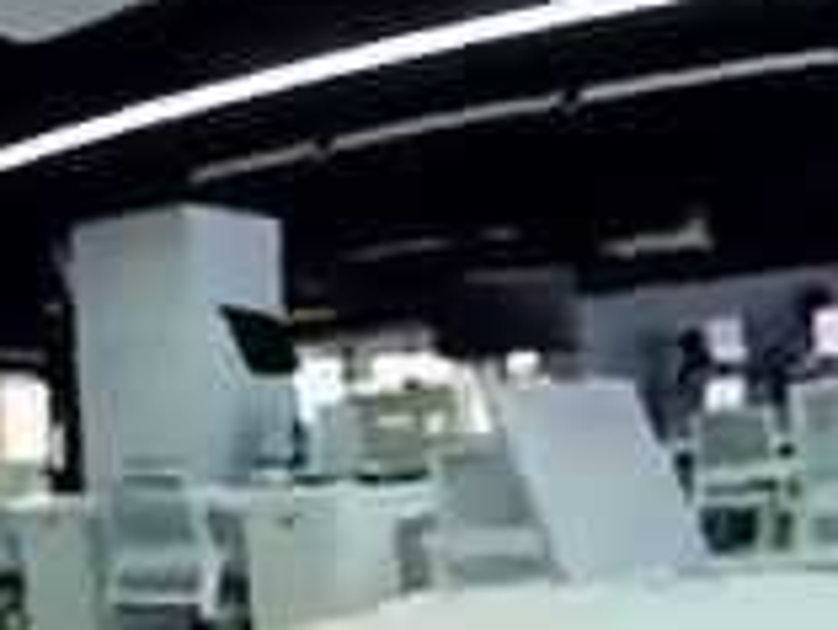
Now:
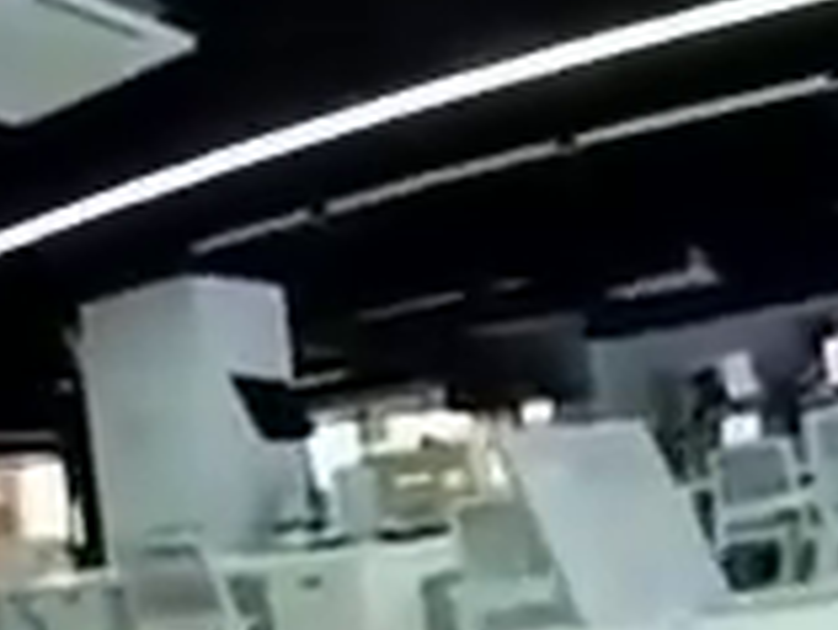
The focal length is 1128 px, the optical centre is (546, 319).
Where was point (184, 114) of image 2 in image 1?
[193, 43]
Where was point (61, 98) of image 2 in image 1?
[72, 20]
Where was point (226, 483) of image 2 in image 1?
[210, 414]
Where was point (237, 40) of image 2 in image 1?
out of view
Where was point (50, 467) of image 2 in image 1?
[33, 387]
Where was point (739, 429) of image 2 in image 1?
[722, 394]
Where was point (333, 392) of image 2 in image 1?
[321, 329]
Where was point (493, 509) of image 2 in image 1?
[475, 458]
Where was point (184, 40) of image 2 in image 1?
out of view
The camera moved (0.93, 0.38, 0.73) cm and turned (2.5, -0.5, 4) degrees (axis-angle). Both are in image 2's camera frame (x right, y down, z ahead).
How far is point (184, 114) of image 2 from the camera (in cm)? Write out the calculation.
Same point in image 1: (193, 43)
Lens distortion: too large to triangulate
Estimated depth ~ 445.6 cm
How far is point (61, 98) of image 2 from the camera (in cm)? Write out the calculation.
Same point in image 1: (72, 20)
Lens distortion: too large to triangulate
Estimated depth ~ 368.3 cm
